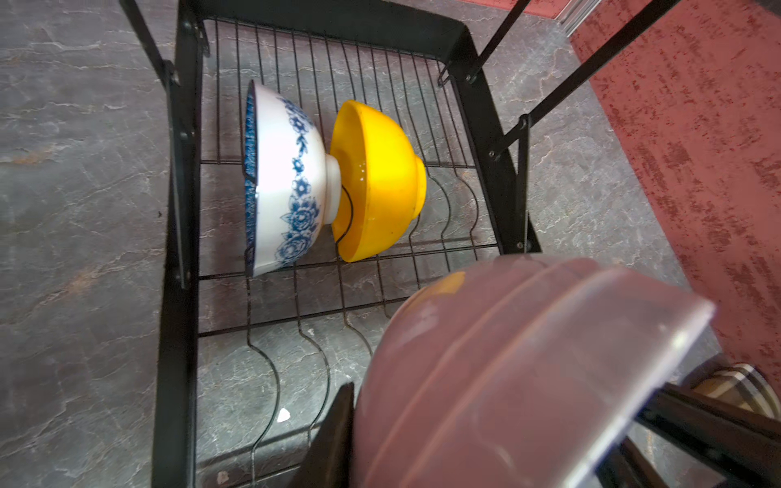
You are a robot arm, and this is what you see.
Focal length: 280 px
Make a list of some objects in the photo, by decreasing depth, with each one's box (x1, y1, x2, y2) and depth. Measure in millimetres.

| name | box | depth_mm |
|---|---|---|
| black metal dish rack | [120, 0, 778, 486] | 370 |
| yellow bowl | [330, 100, 426, 262] | 168 |
| white blue floral bowl | [244, 80, 341, 276] | 148 |

